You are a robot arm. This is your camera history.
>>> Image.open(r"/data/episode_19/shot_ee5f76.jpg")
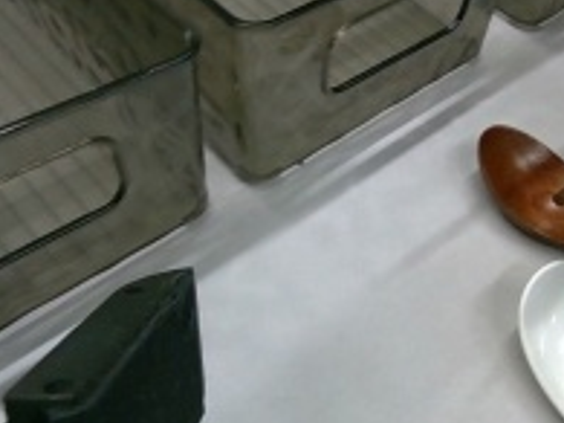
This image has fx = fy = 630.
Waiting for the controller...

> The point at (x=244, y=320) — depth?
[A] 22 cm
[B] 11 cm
A
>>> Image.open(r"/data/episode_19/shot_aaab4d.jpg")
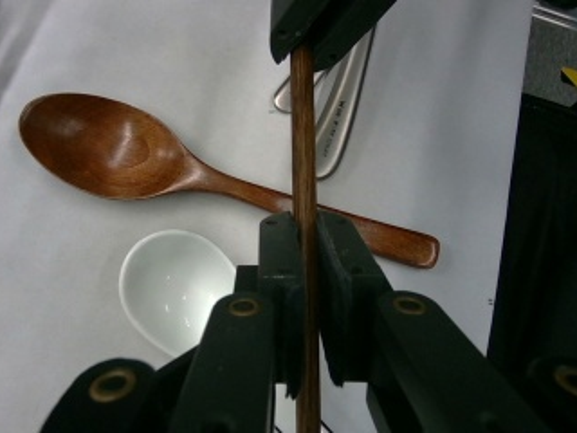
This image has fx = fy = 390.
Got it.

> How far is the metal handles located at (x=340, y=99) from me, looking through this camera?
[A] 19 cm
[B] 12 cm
A
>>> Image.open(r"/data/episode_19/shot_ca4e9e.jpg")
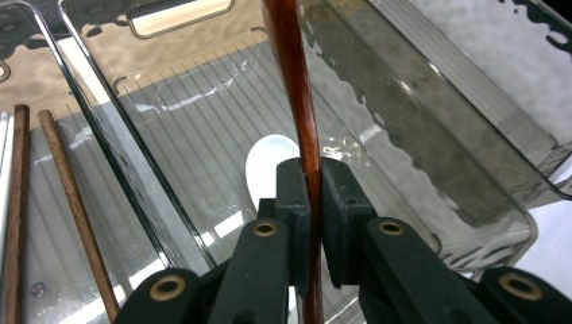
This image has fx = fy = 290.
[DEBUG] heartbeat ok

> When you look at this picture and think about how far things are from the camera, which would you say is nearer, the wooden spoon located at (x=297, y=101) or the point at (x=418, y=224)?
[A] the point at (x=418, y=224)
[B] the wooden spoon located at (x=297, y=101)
B
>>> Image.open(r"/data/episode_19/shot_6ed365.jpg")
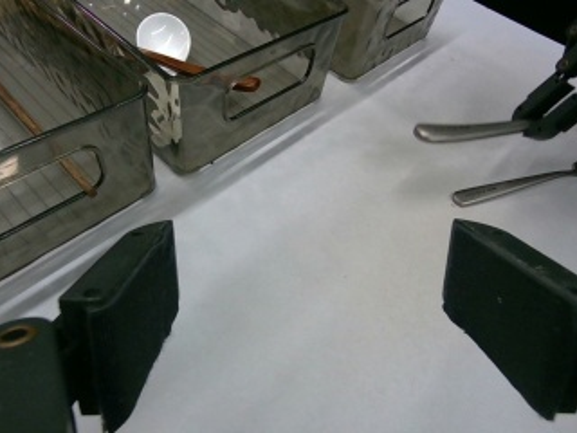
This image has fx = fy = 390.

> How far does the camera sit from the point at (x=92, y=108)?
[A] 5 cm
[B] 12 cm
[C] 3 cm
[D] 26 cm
D
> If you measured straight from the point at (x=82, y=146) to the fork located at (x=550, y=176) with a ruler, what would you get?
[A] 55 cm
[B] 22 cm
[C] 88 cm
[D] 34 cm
D
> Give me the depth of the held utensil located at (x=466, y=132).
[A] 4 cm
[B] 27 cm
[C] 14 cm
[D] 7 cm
B
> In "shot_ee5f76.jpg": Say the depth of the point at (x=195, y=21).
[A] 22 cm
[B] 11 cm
A
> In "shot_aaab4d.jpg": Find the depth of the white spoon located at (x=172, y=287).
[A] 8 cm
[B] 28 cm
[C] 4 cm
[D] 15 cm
D
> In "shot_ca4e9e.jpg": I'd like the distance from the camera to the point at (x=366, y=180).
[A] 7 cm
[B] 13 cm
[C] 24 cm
C
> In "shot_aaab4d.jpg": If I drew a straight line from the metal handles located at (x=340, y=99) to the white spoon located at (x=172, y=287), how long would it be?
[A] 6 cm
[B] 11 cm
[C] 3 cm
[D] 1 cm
B
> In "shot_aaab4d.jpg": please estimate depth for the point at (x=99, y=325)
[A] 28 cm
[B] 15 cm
B
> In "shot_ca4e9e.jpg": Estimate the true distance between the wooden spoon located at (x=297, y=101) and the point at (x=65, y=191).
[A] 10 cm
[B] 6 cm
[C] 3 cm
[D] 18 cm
D
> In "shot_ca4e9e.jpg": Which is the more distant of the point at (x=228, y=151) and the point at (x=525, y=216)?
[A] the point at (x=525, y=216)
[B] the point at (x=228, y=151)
B
